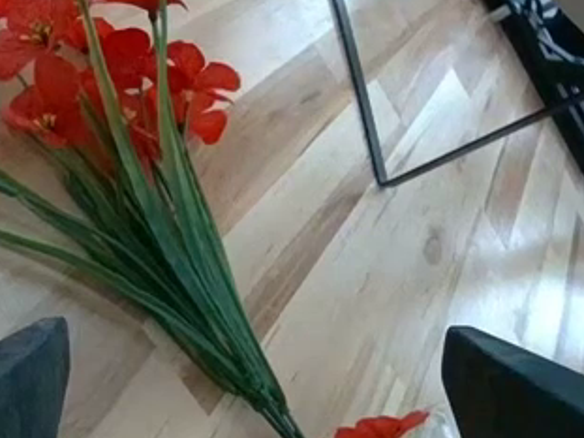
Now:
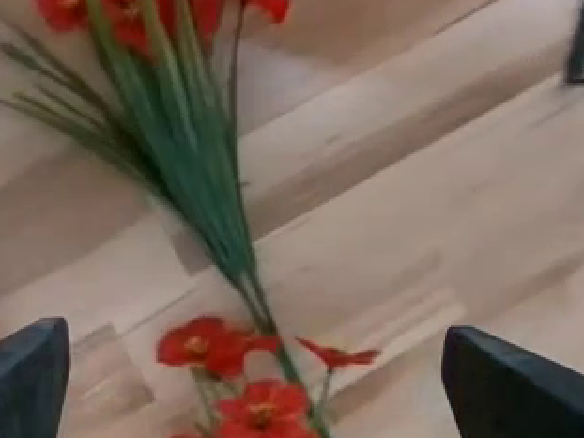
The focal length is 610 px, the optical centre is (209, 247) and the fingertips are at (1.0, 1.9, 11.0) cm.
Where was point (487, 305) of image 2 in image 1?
[414, 374]
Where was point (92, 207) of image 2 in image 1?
[96, 358]
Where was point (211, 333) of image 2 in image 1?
out of view
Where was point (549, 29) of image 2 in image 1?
[357, 149]
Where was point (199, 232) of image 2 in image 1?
[210, 350]
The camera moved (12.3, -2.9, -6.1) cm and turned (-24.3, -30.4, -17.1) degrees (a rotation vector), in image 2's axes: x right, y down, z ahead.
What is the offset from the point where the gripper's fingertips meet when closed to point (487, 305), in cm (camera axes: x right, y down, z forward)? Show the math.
Same point in image 1: (414, 374)
Lens distortion: small
With the camera's turn undone = (414, 374) rotated by (24.3, 30.4, 17.1) degrees = (862, 246)
Parallax in x = 862 - 487 = 375 px
Pixels from centre = 862 - 209 = 653 px
Depth = (focal length · move right - pixels from centre · move ahead) / parallax = (610 · 12.3 - 653 · (-6.1)) / 375 = (7503 - (-3983.3)) / 375 = 11486.3 / 375 = 30.6 cm
Right of the camera = (x - centre x) · depth / focal length = (487 - 209) · 30.6 / 610 = 13.9 cm
Down from the camera = (y - centre y) · depth / focal length = (305 - 247) · 30.6 / 610 = 2.9 cm
From the fingertips = (right, down, depth) - fingertips = (13.9, 2.9, 30.6) - (1.0, 1.9, 11.0) = (12.9, 1.0, 19.6) cm
Is that point where the fingertips would close? no
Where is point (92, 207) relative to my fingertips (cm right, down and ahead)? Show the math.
Same point in image 1: (96, 358)
Lens distortion: small
With the camera's turn undone = (96, 358) rotated by (24.3, 30.4, 17.1) degrees = (443, 103)
Parallax in x = 443 - 92 = 351 px
Pixels from centre = 443 - 209 = 234 px
Depth = (focal length · move right - pixels from centre · move ahead) / parallax = (610 · 12.3 - 234 · (-6.1)) / 351 = (7503 - (-1427.4)) / 351 = 8930.4 / 351 = 25.4 cm
Right of the camera = (x - centre x) · depth / focal length = (92 - 209) · 25.4 / 610 = -4.9 cm
Down from the camera = (y - centre y) · depth / focal length = (207 - 247) · 25.4 / 610 = -1.7 cm
From the fingertips = (right, down, depth) - fingertips = (-4.9, -1.7, 25.4) - (1.0, 1.9, 11.0) = (-5.9, -3.6, 14.4) cm
Is that point where the fingertips would close? no
